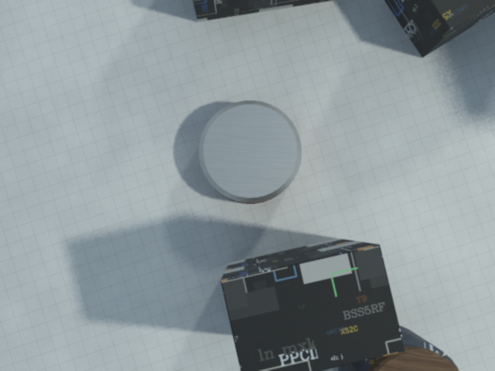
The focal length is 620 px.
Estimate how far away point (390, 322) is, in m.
0.366
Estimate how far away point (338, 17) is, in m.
0.550
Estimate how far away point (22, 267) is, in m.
0.536
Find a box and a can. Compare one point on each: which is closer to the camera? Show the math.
Box: pixel (312, 308), depth ≈ 36.6 cm
Can: pixel (250, 151), depth ≈ 50.7 cm
Comparison: 36.6 < 50.7
Answer: box
